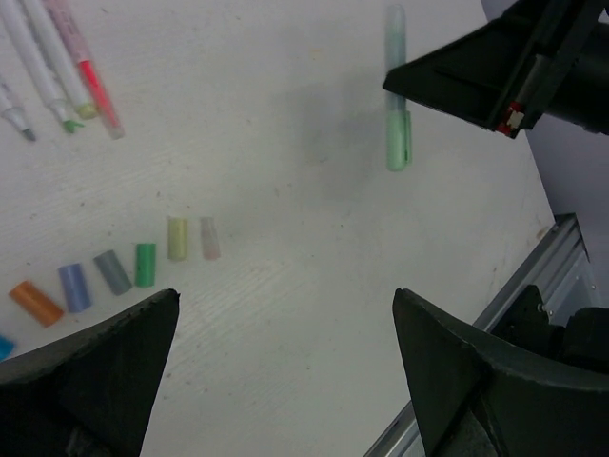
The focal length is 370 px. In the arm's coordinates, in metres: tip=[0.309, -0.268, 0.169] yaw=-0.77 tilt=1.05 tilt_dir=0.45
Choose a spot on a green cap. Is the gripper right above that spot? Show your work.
Green cap: pixel (145, 249)
Going straight down, the gripper lands at: (188, 282)
Gap right in the image: about -0.033 m
Gap up in the image: about 0.022 m
Image right, in the arm's axes = (cos(yaw), sin(yaw)) = (cos(-0.77), sin(-0.77)) = (0.718, -0.696)
Image up, in the arm's axes = (-sin(yaw), cos(yaw)) = (0.696, 0.718)
Move = gap right * image right + gap up * image up = -0.033 * (0.718, -0.696) + 0.022 * (0.696, 0.718) = (-0.008, 0.039) m
New position = tip + move = (0.309, -0.268) + (-0.008, 0.039) = (0.301, -0.229) m
Length of the move = sqrt((-0.008)^2 + 0.039^2) = 0.040 m
Lined up (within 0.02 m)? 0.040 >= 0.02, so no
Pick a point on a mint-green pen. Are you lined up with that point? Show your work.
Mint-green pen: pixel (398, 116)
Going straight down, the gripper lands at: (188, 282)
Gap right in the image: about 0.121 m
Gap up in the image: about 0.122 m
Image right, in the arm's axes = (cos(yaw), sin(yaw)) = (cos(-0.77), sin(-0.77)) = (0.718, -0.696)
Image up, in the arm's axes = (-sin(yaw), cos(yaw)) = (0.696, 0.718)
Move = gap right * image right + gap up * image up = 0.121 * (0.718, -0.696) + 0.122 * (0.696, 0.718) = (0.172, 0.003) m
New position = tip + move = (0.309, -0.268) + (0.172, 0.003) = (0.481, -0.265) m
Length of the move = sqrt(0.172^2 + 0.003^2) = 0.172 m
Lined up (within 0.02 m)? 0.172 >= 0.02, so no
